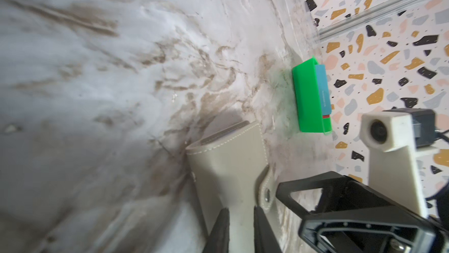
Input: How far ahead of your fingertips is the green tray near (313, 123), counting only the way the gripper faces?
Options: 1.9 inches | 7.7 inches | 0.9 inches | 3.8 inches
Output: 7.7 inches
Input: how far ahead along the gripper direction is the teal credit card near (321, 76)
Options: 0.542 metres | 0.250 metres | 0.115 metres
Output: 0.250 metres
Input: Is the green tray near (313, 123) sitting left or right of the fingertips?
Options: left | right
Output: right
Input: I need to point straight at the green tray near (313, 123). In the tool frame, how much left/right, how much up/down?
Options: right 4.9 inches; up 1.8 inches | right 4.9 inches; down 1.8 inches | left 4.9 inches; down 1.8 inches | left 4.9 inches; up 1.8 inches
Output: right 4.9 inches; down 1.8 inches
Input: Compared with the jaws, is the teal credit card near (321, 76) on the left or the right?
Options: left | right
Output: right
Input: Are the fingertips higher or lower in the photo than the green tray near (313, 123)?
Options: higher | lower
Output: lower
